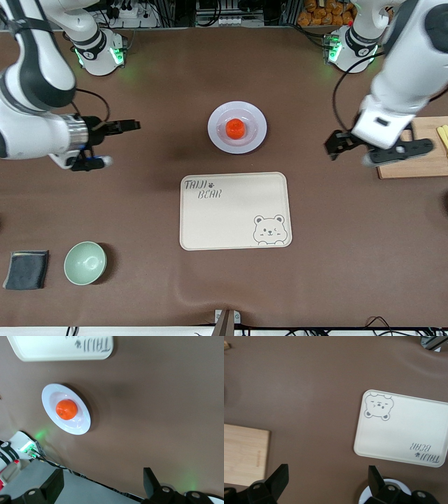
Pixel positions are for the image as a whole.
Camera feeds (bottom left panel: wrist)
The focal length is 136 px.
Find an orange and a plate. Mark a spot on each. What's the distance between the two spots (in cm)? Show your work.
Orange: pixel (66, 409), depth ≈ 47.0 cm
Plate: pixel (49, 396), depth ≈ 50.4 cm
Gap in the image plane ≈ 9.3 cm
Depth gap = 50.4 - 47.0 = 3.4 cm
Total distance = √(gap in the image plane² + depth gap²) = √(9.3² + 3.4²) = 9.9 cm
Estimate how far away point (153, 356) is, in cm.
31.1
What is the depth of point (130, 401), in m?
0.405
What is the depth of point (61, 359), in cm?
41.9
